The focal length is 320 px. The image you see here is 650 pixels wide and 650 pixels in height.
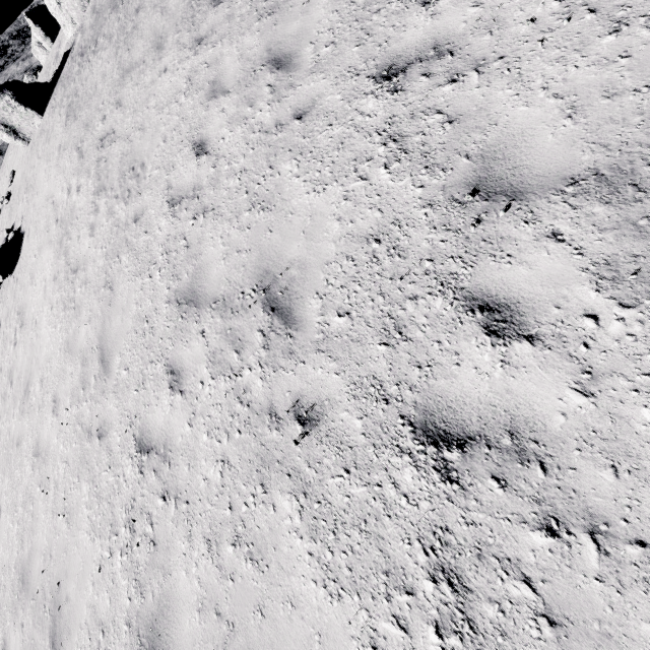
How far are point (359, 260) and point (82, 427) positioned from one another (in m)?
5.81

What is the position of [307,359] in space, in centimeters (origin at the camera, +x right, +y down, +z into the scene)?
(-19, 37, 353)

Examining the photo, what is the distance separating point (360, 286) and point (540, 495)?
2.26m

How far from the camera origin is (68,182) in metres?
10.3

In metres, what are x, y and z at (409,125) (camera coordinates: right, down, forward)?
(0.94, -2.22, 3.62)

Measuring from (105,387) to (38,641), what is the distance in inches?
153

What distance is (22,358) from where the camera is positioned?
8891 millimetres

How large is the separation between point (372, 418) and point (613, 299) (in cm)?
204

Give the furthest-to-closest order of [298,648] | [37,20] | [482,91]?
[37,20]
[482,91]
[298,648]

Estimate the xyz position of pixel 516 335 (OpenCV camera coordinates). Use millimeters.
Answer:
(1507, 84, 2559)

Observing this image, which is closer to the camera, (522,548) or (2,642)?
(522,548)

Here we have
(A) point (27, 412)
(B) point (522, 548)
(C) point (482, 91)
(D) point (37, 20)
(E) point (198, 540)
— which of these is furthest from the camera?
(D) point (37, 20)

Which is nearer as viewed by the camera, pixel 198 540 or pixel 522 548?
pixel 522 548

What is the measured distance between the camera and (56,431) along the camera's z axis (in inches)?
253

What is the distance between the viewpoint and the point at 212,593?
3402 mm

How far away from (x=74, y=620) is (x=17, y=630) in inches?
84.0

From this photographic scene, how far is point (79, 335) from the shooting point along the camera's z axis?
6.89 m

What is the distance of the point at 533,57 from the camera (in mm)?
3072

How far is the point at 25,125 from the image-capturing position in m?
16.4

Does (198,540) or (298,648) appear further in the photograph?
(198,540)

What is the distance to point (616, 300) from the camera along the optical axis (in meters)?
2.29

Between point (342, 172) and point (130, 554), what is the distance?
557 cm

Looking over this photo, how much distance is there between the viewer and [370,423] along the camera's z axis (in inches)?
118
